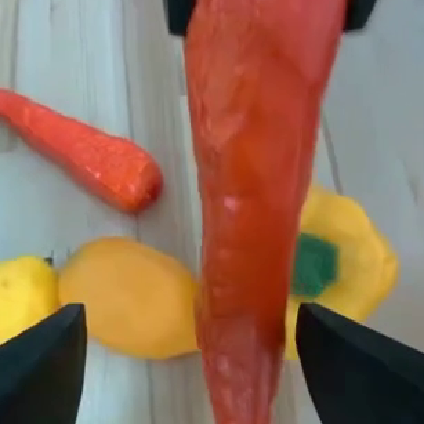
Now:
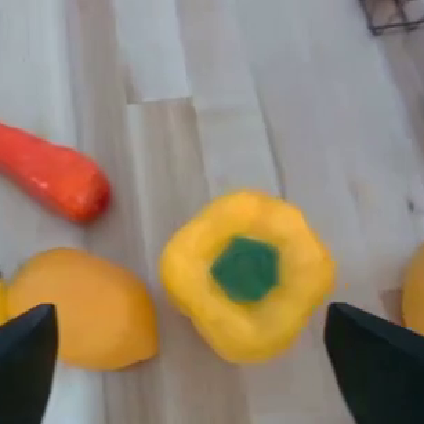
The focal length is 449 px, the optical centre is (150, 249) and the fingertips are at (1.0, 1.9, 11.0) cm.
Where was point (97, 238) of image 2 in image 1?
[147, 226]
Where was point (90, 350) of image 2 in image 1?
[137, 338]
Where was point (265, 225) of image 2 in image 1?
[325, 221]
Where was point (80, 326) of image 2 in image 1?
[130, 314]
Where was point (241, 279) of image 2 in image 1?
[298, 274]
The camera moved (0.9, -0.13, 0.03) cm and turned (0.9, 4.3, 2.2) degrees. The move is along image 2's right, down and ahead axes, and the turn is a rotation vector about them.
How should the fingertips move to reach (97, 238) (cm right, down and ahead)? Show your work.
Same point in image 1: (147, 226)
Lens distortion: small
With the camera's turn undone = (147, 226) rotated by (-0.9, -4.3, -2.2) degrees = (112, 234)
Disparity in x = 112 − 97 = 15 px
Pixels from centre = 112 − 150 = -38 px
Depth = (focal length × move right − pixels from centre × move ahead) ÷ disparity = (449 × 0.9 − (-38) × 0.03) ÷ 15 = (404.1 − (-1.14)) ÷ 15 = 405.24 ÷ 15 = 27.0 cm
Right of the camera = (x − centre x) × depth ÷ focal length = (97 − 150) × 27.0 ÷ 449 = -3.2 cm
Down from the camera = (y − centre y) × depth ÷ focal length = (238 − 249) × 27.0 ÷ 449 = -0.7 cm
From the fingertips = (right, down, depth) − fingertips = (-3.2, -0.7, 27.0) − (1.0, 1.9, 11.0) = (-4.2, -2.6, 16.0) cm
Would closing now pinch that exact spot? no
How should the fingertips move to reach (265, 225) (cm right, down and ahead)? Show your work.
Same point in image 1: (325, 221)
Lens distortion: small
With the camera's turn undone = (325, 221) rotated by (-0.9, -4.3, -2.2) degrees = (286, 223)
Disparity in x = 286 − 265 = 21 px
Pixels from centre = 286 − 150 = 136 px
Depth = (focal length × move right − pixels from centre × move ahead) ÷ disparity = (449 × 0.9 − 136 × 0.03) ÷ 21 = (404.1 − 4.08) ÷ 21 = 400.02 ÷ 21 = 19.0 cm
Right of the camera = (x − centre x) × depth ÷ focal length = (265 − 150) × 19.0 ÷ 449 = 4.9 cm
Down from the camera = (y − centre y) × depth ÷ focal length = (225 − 249) × 19.0 ÷ 449 = -1.0 cm
From the fingertips = (right, down, depth) − fingertips = (4.9, -1.0, 19.0) − (1.0, 1.9, 11.0) = (3.9, -2.9, 8.0) cm
Would closing now pinch that exact spot? no
